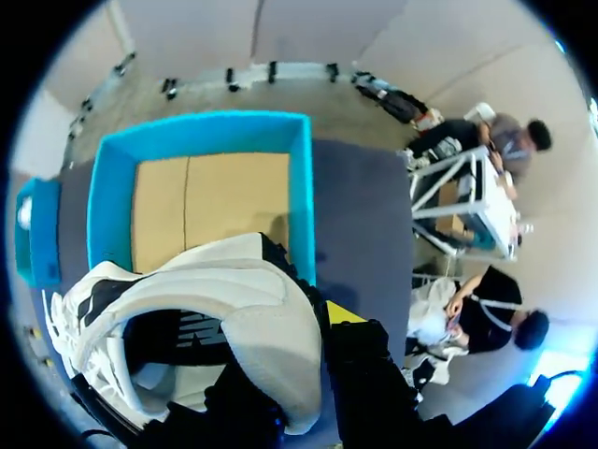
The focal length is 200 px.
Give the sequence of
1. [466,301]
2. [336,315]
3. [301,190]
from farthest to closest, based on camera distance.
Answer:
[466,301] → [301,190] → [336,315]

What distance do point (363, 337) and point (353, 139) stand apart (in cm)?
148.1

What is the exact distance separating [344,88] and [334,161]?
55.27 inches

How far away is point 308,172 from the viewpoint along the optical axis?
0.832ft

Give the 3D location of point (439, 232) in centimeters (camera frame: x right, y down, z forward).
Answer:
(88.1, 1.5, 115.7)

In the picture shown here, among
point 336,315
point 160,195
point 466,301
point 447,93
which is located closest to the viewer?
point 336,315

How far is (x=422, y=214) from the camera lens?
109.7cm

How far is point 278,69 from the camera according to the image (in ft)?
3.859

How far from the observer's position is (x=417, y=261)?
1.429 meters

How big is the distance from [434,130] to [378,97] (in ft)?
1.888

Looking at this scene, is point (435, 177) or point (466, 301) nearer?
point (466, 301)

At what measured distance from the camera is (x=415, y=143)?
1.362 m

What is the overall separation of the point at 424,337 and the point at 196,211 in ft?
3.216

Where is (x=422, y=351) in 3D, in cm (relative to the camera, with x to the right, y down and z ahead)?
(67.9, 74.1, 89.9)

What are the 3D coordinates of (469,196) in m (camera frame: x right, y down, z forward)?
(0.819, -0.173, 0.772)

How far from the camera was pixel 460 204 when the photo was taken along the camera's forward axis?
824 mm

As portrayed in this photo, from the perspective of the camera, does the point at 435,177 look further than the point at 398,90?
No

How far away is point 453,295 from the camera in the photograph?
0.800m

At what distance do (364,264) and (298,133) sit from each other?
0.307 meters

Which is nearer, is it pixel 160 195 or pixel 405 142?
pixel 160 195

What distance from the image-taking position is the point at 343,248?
419 mm

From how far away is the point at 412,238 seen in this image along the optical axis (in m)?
0.474

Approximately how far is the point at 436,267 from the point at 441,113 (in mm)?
1537
